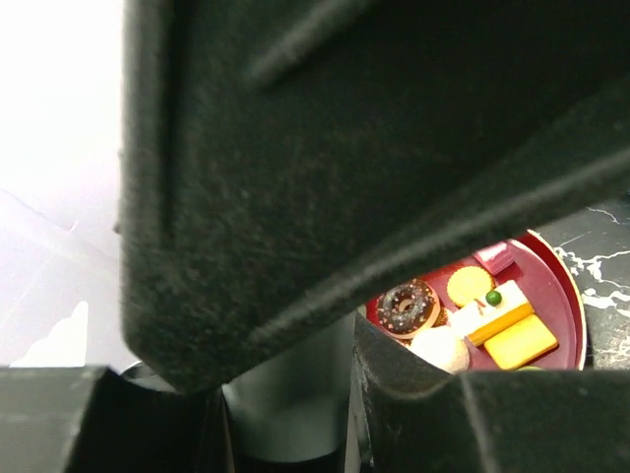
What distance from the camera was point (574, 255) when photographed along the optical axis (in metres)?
0.43

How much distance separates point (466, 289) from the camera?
1.496ft

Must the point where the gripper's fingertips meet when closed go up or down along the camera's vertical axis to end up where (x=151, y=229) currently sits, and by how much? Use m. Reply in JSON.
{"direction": "up", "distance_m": 0.020}

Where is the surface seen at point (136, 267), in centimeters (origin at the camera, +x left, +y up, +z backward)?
(1.8, -0.3, -4.2)

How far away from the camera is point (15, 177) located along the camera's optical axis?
0.55m

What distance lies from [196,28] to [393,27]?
1.6cm

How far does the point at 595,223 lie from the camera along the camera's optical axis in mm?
432

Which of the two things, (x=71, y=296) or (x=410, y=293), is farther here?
(x=71, y=296)

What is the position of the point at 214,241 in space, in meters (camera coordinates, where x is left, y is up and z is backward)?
(0.010, -0.001, -0.041)

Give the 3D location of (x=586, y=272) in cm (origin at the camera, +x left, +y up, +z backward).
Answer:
(-25.9, -3.4, -41.2)

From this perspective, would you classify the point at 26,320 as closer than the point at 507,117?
No

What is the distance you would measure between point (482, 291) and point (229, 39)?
45.4cm

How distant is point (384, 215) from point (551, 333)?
422mm

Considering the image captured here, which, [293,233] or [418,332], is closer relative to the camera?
[293,233]

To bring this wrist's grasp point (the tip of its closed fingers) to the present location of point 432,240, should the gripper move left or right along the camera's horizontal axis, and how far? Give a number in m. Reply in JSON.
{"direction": "right", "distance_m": 0.019}

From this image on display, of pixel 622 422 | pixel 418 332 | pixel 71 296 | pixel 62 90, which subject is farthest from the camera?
pixel 71 296

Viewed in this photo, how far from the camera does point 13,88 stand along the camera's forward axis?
0.53m

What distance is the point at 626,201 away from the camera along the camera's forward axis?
42.6cm

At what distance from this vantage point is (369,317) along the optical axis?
0.49 meters

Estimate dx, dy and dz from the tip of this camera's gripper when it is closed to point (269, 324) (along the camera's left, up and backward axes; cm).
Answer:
(-0.3, 0.9, 10.2)

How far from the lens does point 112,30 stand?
59.0 cm

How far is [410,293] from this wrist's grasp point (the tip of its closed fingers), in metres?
0.34

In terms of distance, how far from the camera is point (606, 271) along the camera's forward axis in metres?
0.40

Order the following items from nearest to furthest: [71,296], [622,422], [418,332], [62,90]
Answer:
1. [622,422]
2. [418,332]
3. [62,90]
4. [71,296]

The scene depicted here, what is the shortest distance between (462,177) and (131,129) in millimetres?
30

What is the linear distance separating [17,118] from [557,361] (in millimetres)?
682
